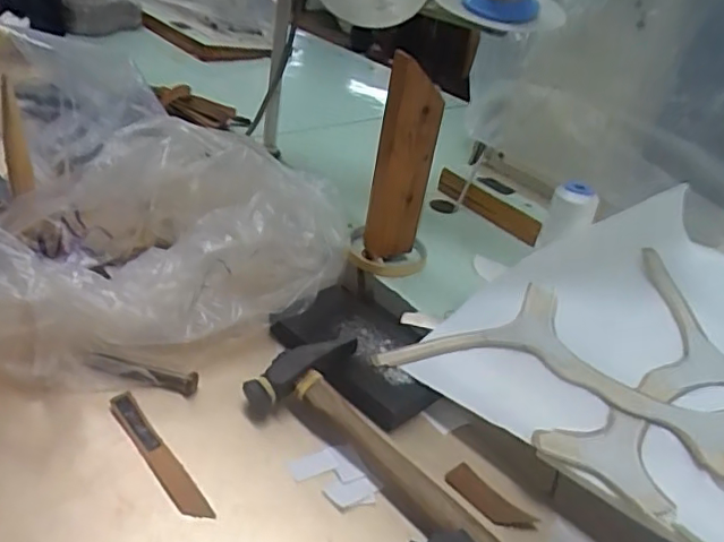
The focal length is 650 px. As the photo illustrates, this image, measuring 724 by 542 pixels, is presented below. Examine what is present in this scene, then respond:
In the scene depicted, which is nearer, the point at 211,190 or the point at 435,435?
the point at 435,435

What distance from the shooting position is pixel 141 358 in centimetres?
50.6

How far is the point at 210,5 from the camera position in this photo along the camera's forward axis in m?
1.145

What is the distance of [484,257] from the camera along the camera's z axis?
2.131 feet

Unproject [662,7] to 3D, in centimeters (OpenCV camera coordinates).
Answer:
(29.6, -26.0, 64.0)

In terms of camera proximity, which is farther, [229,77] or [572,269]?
[229,77]

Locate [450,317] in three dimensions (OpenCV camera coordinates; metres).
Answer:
(0.077, 0.041, 0.567)

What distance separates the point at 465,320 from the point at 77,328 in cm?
31.4

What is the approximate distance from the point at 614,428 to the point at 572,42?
36.3 centimetres

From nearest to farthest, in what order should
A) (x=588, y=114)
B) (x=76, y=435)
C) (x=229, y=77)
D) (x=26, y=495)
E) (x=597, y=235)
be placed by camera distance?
(x=26, y=495), (x=76, y=435), (x=597, y=235), (x=588, y=114), (x=229, y=77)

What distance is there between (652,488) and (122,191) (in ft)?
1.559

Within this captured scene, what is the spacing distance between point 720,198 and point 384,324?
35.4cm

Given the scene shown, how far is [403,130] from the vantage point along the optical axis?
563 millimetres

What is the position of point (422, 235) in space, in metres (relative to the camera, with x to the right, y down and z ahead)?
(0.063, -0.037, 0.678)

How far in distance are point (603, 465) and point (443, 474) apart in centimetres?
10.9

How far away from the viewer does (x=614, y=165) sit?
68.2 cm

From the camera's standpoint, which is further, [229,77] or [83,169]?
[229,77]

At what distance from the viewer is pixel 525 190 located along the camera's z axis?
0.747 m

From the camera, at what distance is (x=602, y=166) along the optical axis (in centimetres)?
68.3

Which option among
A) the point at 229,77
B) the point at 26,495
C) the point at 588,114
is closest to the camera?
the point at 26,495

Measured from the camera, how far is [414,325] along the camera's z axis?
22.15 inches

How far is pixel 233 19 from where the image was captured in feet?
3.684

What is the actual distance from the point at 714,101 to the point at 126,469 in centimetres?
56.6
